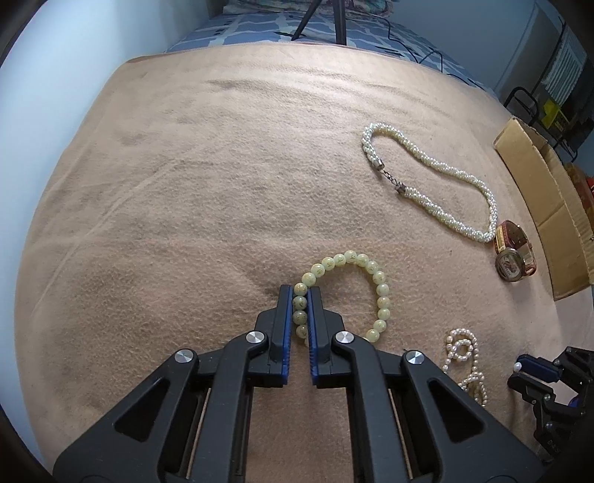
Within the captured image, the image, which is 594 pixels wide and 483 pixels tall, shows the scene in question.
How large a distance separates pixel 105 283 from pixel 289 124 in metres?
0.199

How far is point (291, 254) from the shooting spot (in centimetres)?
13.8

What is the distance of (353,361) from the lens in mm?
68

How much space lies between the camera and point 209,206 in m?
0.147

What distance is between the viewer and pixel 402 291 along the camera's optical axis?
13.2 cm

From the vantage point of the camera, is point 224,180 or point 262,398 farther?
point 224,180

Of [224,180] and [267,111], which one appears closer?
[224,180]

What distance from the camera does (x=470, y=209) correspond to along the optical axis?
0.556 ft

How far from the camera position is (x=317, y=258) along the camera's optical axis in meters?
0.138

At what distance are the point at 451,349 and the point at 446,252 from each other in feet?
0.239

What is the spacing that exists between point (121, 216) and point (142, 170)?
45 millimetres

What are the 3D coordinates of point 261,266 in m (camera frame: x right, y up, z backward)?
(-0.021, -0.019, -0.133)

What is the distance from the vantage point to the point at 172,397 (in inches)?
1.84

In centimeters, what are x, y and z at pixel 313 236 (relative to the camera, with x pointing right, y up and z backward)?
(1.0, -0.1, -14.4)

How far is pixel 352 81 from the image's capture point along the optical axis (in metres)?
0.247

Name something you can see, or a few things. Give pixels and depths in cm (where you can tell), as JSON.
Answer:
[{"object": "twisted pearl necklace", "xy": [438, 174]}, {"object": "pale green bead bracelet", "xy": [371, 282]}, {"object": "tan blanket", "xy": [222, 186], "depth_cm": 15.6}]

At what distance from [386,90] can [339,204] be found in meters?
0.216

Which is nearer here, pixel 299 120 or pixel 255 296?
pixel 255 296
